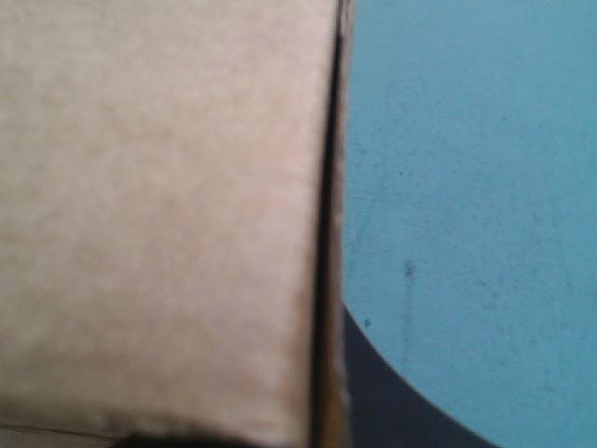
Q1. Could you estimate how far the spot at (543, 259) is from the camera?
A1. roughly 259 millimetres

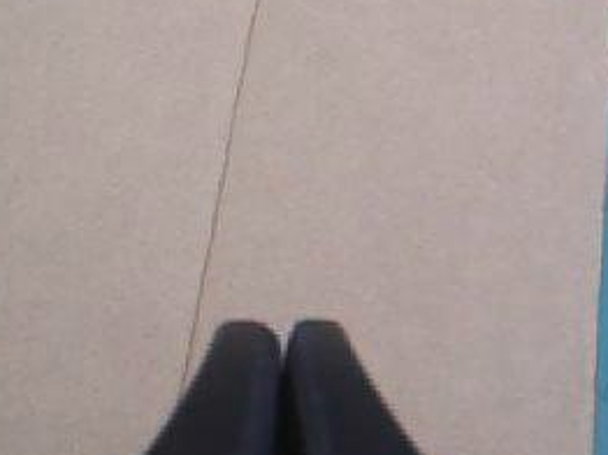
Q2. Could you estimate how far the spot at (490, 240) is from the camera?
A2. roughly 297 millimetres

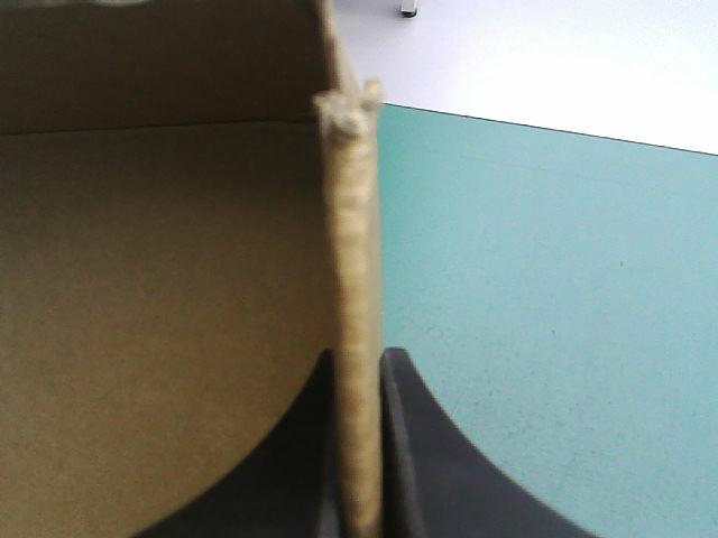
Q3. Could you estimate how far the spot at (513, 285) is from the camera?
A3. roughly 459 millimetres

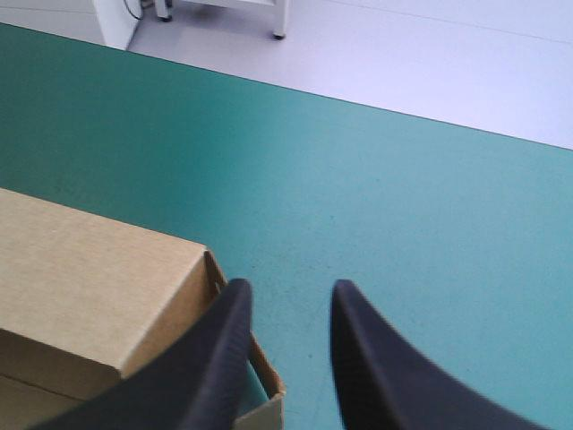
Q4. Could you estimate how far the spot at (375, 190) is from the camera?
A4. roughly 579 millimetres

